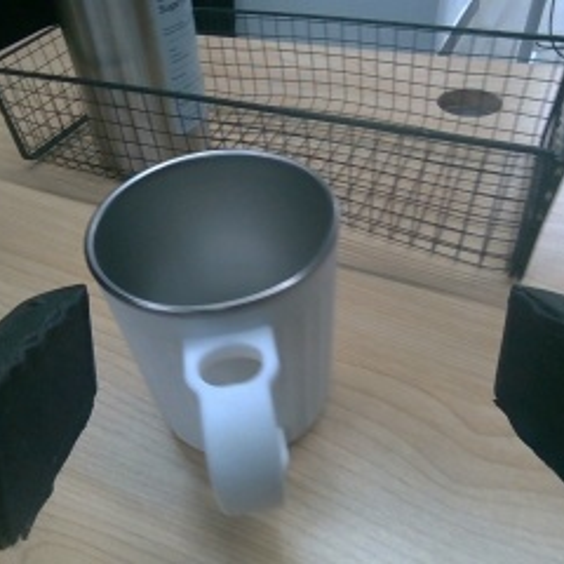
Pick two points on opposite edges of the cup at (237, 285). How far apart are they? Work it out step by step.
True size ≈ 12.2 cm
Edge pixels: (176, 160), (308, 428)
Apparent size = √((308 - 176)² + (428 - 160)²) = 299 px
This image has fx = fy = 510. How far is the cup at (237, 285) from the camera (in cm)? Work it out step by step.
Distance = focal length · true size / apparent size = 510 · 12.2 / 299 = 20.8 cm
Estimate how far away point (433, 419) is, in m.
0.222
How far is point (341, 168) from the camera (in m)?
0.363
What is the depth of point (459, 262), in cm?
28.6
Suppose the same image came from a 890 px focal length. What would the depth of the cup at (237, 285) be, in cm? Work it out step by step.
Distance = focal length · true size / apparent size = 890 · 12.2 / 299 = 36.3 cm
